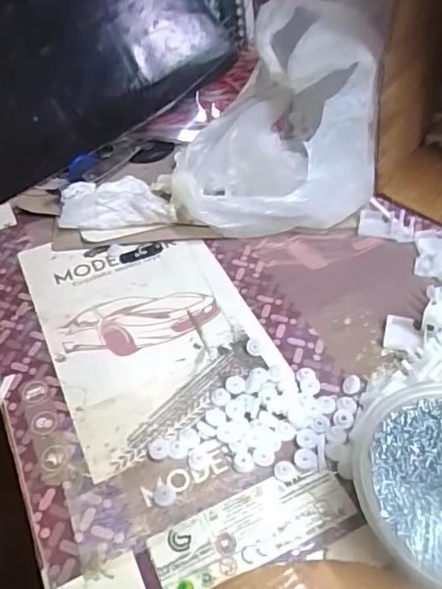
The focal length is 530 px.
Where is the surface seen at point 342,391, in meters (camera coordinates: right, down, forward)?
(0.080, 0.063, 0.345)

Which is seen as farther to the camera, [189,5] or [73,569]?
[189,5]

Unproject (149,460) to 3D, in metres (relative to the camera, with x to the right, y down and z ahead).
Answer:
(-0.043, 0.100, 0.319)

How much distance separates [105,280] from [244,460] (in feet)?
0.60

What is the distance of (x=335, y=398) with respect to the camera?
342mm

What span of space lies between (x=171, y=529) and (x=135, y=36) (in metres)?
0.44

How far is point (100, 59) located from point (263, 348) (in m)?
0.32

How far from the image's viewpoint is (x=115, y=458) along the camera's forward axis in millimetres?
321

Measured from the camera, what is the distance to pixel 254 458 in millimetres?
313

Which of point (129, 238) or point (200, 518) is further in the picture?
point (129, 238)

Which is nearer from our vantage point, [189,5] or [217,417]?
[217,417]

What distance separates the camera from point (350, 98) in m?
0.40

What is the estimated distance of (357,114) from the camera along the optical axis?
40.5cm

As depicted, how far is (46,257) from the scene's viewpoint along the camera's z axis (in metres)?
0.43

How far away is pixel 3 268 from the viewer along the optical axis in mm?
423

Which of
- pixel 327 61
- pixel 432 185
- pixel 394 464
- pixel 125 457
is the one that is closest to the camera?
pixel 394 464

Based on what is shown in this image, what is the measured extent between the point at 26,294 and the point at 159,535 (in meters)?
0.21

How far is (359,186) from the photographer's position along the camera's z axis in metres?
0.43

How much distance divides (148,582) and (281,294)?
0.22m

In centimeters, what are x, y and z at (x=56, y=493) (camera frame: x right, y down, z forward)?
(-9.6, 11.6, 30.7)

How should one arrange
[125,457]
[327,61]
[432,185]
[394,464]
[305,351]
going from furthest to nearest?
[432,185], [327,61], [305,351], [125,457], [394,464]

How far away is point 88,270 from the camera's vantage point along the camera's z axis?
423 millimetres

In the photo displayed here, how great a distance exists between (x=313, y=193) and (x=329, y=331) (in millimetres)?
112
